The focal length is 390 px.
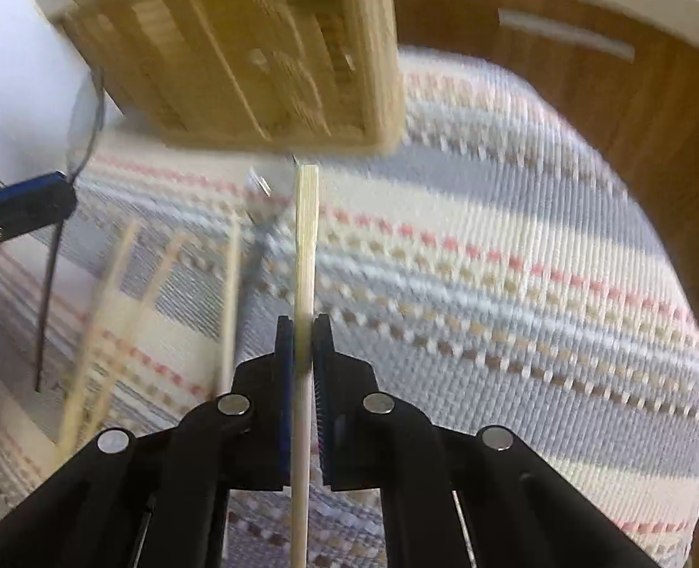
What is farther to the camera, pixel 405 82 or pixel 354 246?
pixel 405 82

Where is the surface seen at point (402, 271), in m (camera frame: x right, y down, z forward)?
(0.030, -0.007, 0.215)

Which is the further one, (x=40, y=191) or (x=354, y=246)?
(x=354, y=246)

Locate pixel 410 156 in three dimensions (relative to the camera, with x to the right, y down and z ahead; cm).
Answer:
(4.2, -8.3, 24.1)

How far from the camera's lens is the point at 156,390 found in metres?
0.209

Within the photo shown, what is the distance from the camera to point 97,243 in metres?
0.256

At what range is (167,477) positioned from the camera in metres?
0.058

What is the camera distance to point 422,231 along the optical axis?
22.2 cm

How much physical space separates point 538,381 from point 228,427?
0.555 feet

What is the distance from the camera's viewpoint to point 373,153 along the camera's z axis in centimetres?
24.4

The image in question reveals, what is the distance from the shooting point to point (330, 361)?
101 millimetres

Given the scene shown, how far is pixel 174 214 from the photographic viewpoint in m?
0.253

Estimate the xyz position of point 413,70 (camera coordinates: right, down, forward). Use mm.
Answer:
(55, -168, 269)

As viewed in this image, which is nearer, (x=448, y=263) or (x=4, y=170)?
(x=448, y=263)

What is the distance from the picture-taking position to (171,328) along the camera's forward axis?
0.222m

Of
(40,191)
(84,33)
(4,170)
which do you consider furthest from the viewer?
(4,170)

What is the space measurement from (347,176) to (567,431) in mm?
205

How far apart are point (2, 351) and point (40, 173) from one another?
0.374 metres

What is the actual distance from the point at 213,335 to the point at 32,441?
0.619 ft

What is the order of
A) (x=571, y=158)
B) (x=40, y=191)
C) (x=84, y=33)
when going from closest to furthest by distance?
(x=40, y=191) → (x=84, y=33) → (x=571, y=158)

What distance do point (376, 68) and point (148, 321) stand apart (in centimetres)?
20.8

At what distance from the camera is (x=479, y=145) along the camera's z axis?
9.29 inches

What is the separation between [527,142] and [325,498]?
251 mm
